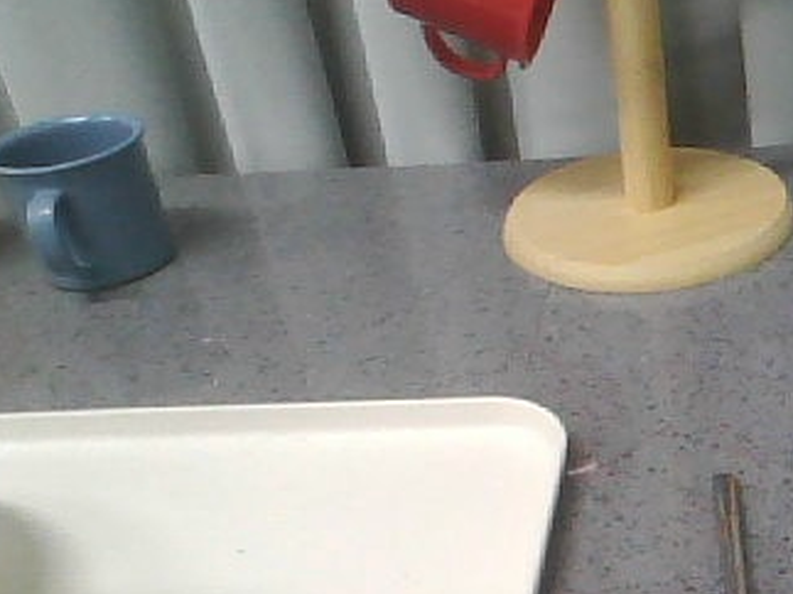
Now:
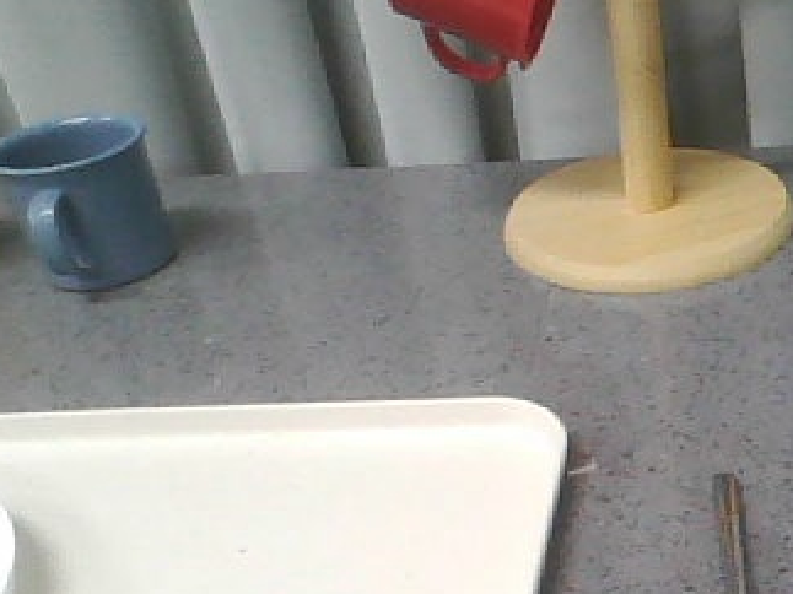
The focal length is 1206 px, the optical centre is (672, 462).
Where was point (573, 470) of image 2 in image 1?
[572, 470]
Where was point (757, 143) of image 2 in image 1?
[758, 142]
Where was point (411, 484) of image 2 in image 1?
[410, 485]
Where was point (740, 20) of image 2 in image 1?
[740, 20]
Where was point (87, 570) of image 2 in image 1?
[85, 571]
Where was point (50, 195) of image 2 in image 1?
[48, 194]
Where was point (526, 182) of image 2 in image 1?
[526, 182]
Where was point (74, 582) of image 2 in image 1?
[73, 583]
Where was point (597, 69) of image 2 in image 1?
[597, 69]
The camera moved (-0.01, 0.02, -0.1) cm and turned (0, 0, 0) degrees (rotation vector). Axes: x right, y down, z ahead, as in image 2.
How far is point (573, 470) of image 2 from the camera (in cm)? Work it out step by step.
Same point in image 1: (572, 470)
Lens distortion: small
Without the rotation = (572, 470) rotated by (0, 0, 0) degrees = (572, 470)
Shift in x = 572 - 573 = -1 px, too small to triangulate
Depth by eye ~ 45.8 cm
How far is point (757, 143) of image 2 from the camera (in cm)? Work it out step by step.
Same point in image 1: (758, 142)
Lens distortion: small
Without the rotation = (758, 142) rotated by (0, 0, 0) degrees = (758, 142)
Shift in x = 758 - 757 = 1 px, too small to triangulate
Depth by eye ~ 70.9 cm
